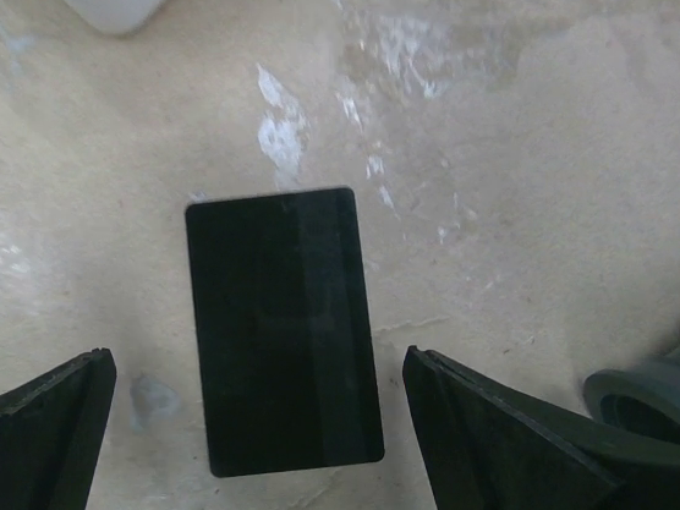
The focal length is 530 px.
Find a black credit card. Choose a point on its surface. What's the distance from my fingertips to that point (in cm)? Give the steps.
Where the fingertips would meet: at (259, 340), depth ≈ 14.8 cm
Black credit card: at (284, 333), depth ≈ 16.5 cm
Forward = object depth − fingertip depth = 16.5 − 14.8 = 1.7 cm
Right of the fingertips ≈ 0.7 cm
Down from the fingertips ≈ 0.1 cm
Total distance = √(forward² + right² + down²) = √(1.7² + 0.7² + 0.1²) = 1.8 cm
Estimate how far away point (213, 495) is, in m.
0.162
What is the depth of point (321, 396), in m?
0.163
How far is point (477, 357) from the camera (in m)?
0.163
